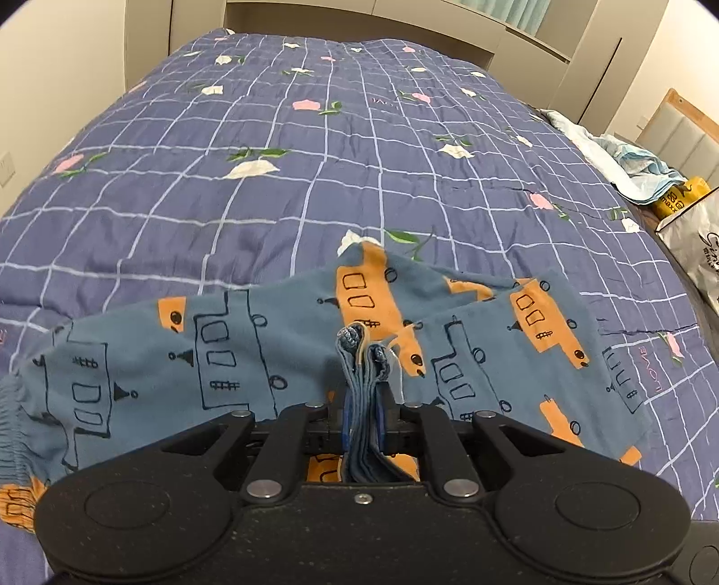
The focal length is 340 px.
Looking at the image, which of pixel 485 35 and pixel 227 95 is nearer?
pixel 227 95

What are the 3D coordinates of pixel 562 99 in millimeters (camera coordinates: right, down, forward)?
(1199, -1262, 1462)

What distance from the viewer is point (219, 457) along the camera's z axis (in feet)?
0.22

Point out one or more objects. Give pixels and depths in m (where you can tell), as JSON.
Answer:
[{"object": "yellow packet", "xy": [679, 198]}, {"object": "white bag", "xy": [701, 252]}, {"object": "bed", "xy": [315, 158], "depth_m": 0.334}, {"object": "pants", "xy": [234, 356], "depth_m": 0.174}]

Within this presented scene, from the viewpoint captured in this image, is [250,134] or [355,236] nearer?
[355,236]

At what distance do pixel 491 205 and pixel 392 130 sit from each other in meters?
0.19

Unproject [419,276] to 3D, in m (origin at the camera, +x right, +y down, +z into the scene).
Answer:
(0.041, -0.024, 0.243)

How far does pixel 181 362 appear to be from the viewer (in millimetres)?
153

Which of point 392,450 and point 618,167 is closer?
point 392,450

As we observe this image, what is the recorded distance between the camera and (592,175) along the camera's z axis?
0.51 m

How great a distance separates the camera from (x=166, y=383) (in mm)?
146

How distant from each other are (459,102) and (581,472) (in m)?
0.73

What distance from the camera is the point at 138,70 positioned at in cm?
109.9

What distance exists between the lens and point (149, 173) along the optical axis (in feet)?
0.86

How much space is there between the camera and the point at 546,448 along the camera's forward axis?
0.07 meters

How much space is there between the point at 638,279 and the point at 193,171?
1.898 feet

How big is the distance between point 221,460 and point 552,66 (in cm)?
216.9

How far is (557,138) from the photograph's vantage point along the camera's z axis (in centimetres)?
60.9
